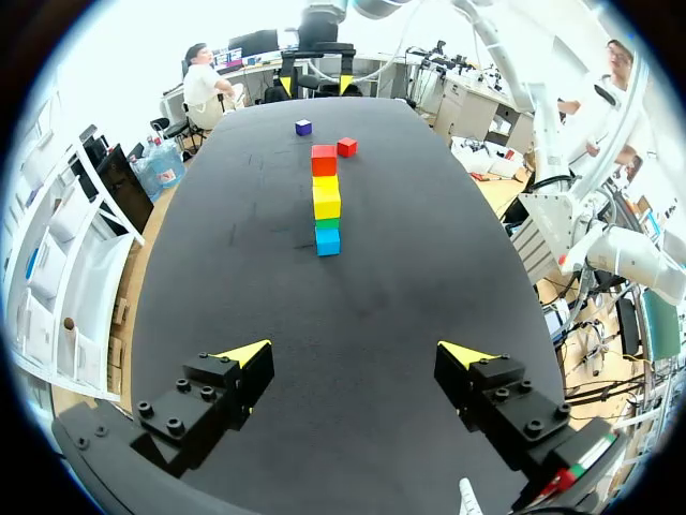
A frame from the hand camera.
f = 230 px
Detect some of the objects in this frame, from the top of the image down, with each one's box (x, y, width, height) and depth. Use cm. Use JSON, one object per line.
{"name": "purple cube", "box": [295, 119, 17, 17], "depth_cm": 47.7}
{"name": "red cube", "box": [338, 137, 20, 21], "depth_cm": 42.9}
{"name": "red cube", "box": [311, 145, 26, 32], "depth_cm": 24.8}
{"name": "yellow cube", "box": [313, 176, 26, 14], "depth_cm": 26.8}
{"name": "yellow cube", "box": [312, 187, 29, 33], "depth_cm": 25.3}
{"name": "green cube", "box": [315, 218, 25, 11], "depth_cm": 28.9}
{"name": "blue cube", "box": [315, 229, 26, 27], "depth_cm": 29.6}

